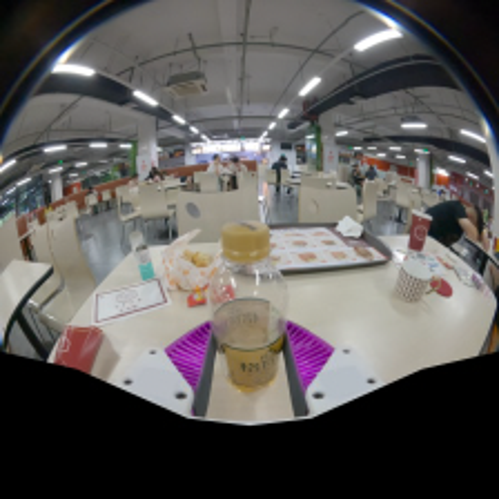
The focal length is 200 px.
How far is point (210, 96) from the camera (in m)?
4.454
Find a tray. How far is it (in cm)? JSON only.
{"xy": [366, 239], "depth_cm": 53.2}
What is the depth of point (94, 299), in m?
0.303
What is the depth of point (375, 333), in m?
0.231
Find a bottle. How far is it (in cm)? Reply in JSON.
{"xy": [248, 297], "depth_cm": 10.2}
